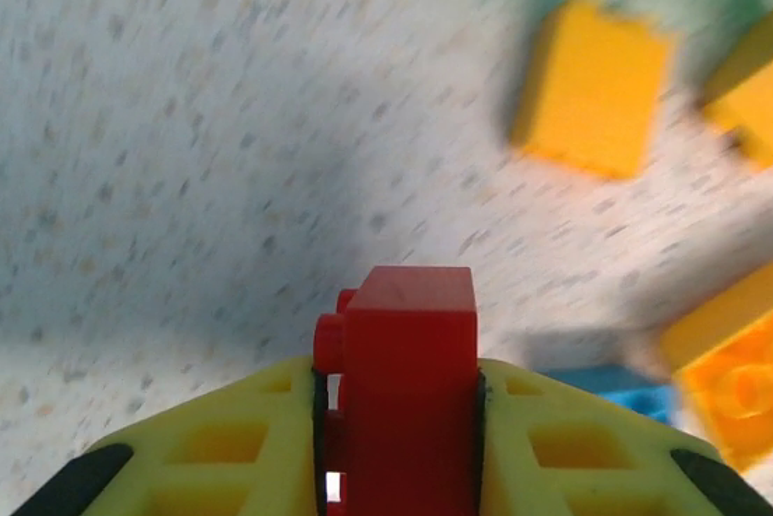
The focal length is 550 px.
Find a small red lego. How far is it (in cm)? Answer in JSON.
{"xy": [399, 344], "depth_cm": 7.8}
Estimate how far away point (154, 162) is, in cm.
13.3
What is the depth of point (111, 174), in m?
0.131
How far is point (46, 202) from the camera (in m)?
0.129
